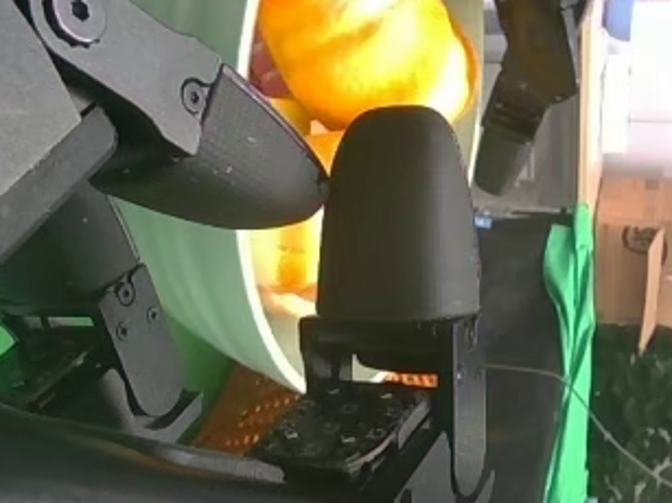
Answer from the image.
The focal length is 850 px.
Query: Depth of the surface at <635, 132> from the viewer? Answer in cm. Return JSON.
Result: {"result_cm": 233.5}
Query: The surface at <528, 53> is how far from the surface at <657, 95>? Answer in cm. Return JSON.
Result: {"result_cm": 208.1}
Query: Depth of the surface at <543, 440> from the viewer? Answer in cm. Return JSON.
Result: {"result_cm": 107.1}
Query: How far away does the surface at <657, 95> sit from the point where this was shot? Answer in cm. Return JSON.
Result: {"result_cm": 226.3}
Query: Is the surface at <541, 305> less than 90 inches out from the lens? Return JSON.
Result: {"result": true}
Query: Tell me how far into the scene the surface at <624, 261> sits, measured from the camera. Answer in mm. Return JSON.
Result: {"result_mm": 2299}
